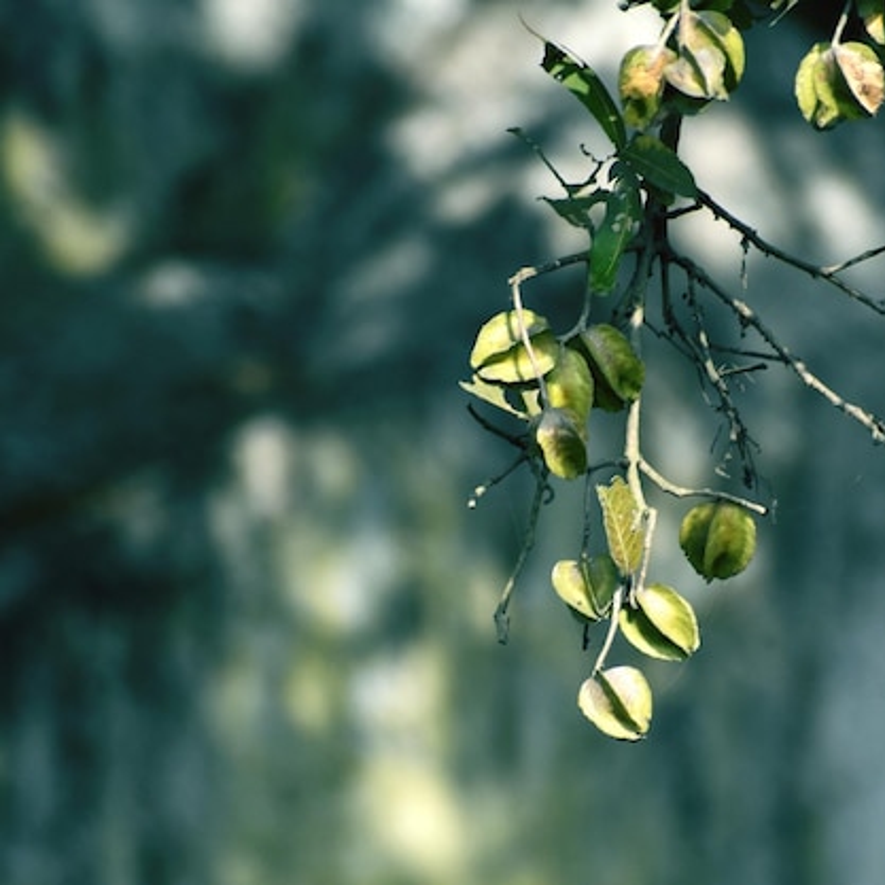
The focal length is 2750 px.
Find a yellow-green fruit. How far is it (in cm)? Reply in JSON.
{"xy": [612, 366], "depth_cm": 74.1}
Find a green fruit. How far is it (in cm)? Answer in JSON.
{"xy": [512, 351], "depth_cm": 72.7}
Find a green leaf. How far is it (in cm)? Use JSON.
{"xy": [614, 234], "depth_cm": 72.5}
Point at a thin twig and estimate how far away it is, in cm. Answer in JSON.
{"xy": [833, 395], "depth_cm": 77.5}
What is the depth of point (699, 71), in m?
0.73
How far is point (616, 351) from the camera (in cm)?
74.2
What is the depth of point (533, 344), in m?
0.73
